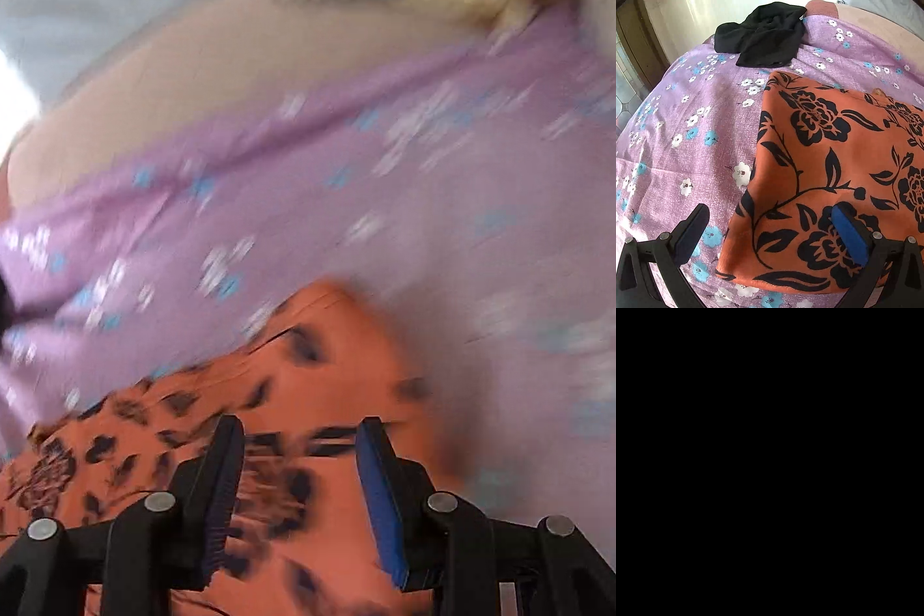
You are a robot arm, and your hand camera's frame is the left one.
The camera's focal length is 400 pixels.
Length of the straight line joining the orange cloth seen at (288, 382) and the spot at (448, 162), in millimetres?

211 mm

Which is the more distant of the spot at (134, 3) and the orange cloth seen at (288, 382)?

The spot at (134, 3)

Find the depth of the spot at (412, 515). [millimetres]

73 mm

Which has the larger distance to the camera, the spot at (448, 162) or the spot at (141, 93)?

The spot at (141, 93)

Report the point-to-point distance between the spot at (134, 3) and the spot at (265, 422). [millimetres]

538 mm

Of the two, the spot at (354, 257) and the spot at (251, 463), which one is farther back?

The spot at (354, 257)

